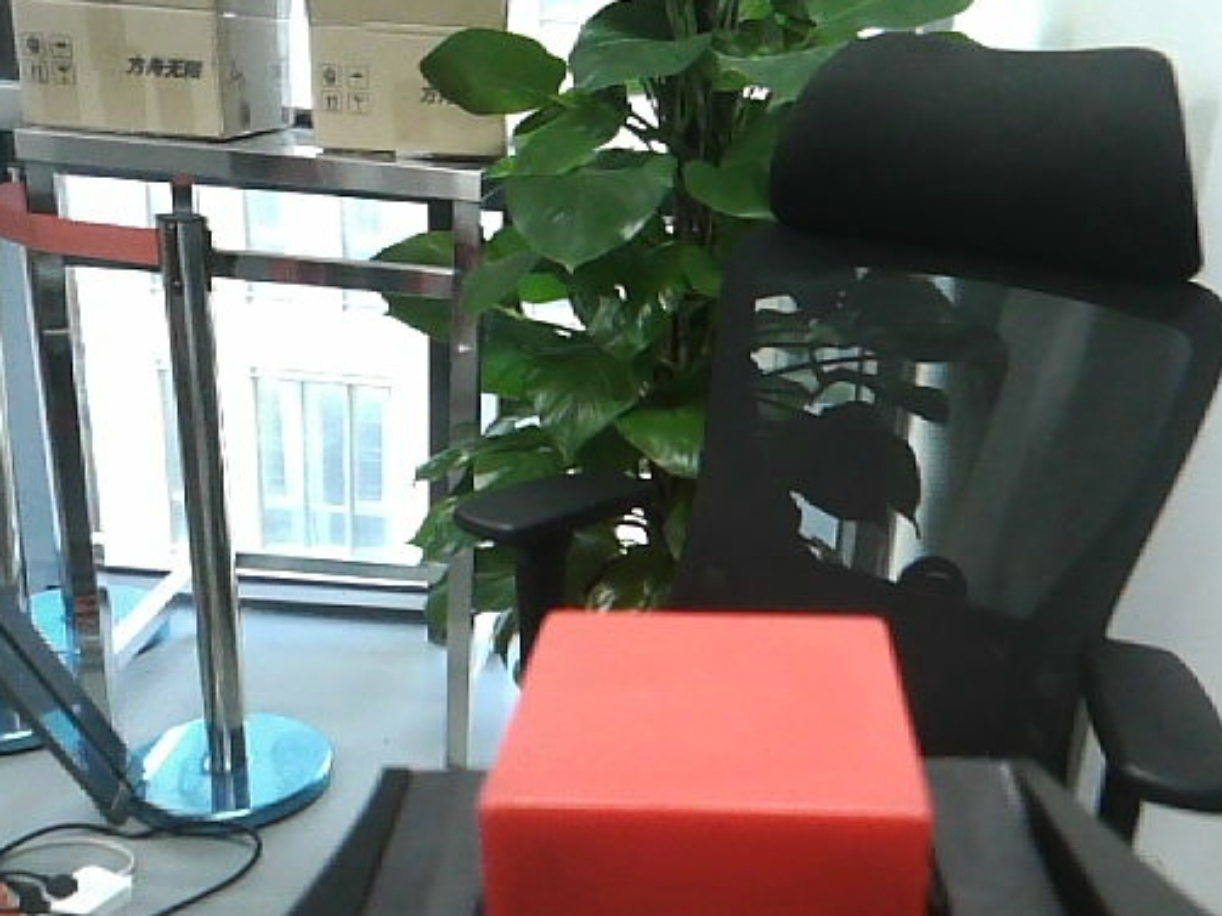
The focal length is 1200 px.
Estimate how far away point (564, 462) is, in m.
1.570
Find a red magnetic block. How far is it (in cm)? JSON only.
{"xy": [705, 805], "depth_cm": 8.2}
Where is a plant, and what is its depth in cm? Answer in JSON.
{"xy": [635, 173], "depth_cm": 140.8}
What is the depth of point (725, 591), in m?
1.244
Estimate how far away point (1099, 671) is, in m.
0.964
